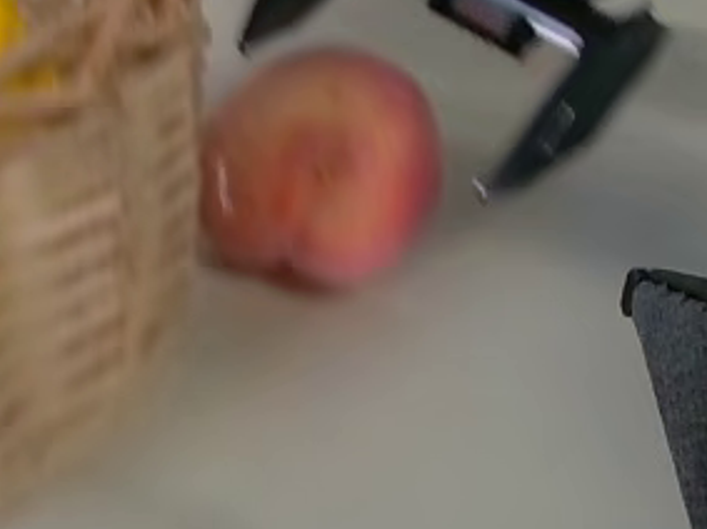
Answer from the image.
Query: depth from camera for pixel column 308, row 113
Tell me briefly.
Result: It's about 10.4 inches away.
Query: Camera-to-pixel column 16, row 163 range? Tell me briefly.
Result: 6.4 inches.
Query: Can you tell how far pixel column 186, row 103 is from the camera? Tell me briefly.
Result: About 8.3 inches.
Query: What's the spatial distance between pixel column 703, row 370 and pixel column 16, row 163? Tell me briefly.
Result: ~4.5 inches
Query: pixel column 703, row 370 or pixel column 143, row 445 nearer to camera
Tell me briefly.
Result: Pixel column 703, row 370 is nearer.
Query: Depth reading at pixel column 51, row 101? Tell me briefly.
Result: Estimated at 6.3 inches.
